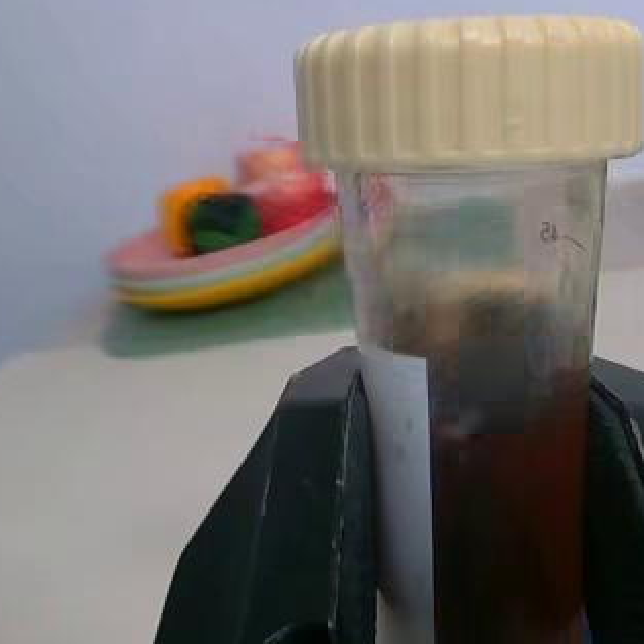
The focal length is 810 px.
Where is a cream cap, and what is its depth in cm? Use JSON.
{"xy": [500, 90], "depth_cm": 6.6}
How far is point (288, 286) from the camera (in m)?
0.597
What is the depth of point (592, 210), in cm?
7.4
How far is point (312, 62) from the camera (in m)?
0.072
